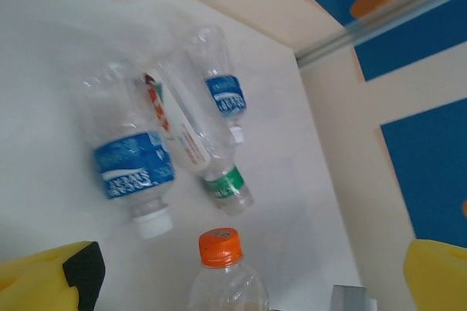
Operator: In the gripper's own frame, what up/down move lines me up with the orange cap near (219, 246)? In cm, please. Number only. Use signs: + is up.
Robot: -8.5
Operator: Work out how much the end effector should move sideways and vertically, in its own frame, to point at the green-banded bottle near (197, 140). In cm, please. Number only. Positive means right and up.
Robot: [-5.7, -6.5]
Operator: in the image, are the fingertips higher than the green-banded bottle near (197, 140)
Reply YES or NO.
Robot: NO
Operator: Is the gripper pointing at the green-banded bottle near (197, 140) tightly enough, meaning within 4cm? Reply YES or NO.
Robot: NO
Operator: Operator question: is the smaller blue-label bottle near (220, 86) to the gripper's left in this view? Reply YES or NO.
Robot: YES
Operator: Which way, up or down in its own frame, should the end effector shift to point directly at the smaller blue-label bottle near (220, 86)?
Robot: down
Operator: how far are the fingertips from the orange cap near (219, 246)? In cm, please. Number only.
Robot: 12.7
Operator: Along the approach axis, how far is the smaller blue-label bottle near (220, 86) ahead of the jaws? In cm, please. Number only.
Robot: 30.6
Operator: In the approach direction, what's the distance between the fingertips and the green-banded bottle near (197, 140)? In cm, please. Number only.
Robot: 22.4
